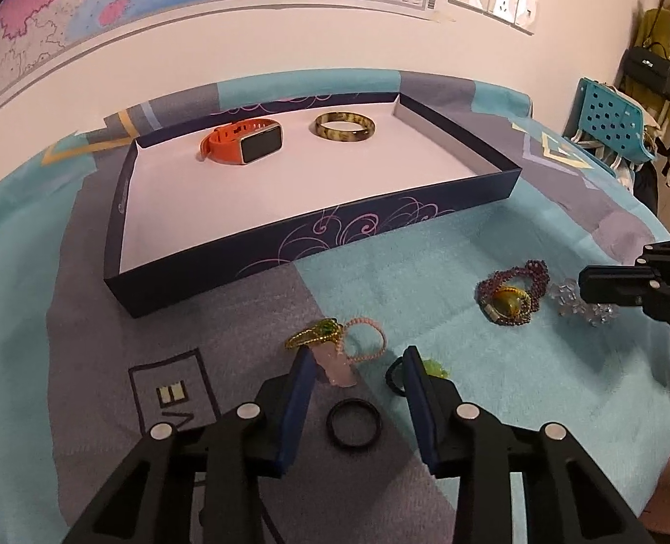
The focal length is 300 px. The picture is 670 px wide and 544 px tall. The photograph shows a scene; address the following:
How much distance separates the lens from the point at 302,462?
99 mm

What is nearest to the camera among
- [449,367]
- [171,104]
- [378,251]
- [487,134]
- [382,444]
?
[382,444]

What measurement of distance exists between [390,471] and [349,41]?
44.4 cm

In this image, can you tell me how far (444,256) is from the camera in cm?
17.5

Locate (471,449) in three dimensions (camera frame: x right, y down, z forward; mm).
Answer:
(34, 45, 60)

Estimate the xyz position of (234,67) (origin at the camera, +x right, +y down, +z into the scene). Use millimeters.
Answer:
(-126, -247, 285)

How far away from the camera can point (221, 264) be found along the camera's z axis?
0.141 m

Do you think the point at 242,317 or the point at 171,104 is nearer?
the point at 242,317

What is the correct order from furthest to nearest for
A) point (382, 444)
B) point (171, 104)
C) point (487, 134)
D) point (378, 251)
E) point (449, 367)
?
point (487, 134) > point (171, 104) > point (378, 251) > point (449, 367) > point (382, 444)

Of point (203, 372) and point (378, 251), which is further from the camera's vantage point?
point (378, 251)

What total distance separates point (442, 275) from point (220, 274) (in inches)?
4.82

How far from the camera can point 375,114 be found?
0.316 meters

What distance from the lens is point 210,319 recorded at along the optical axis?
13.9 centimetres

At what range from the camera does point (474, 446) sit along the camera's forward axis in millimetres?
59

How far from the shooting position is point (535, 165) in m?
0.286

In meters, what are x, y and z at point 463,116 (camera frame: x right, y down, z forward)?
(0.179, -0.226, 0.359)

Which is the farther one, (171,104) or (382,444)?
(171,104)

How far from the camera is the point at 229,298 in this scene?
148mm

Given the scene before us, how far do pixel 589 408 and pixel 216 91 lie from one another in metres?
0.436

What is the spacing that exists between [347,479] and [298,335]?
6.9 cm

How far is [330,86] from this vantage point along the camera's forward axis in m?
0.336

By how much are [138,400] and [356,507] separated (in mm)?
104

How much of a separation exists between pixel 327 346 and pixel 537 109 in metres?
0.784
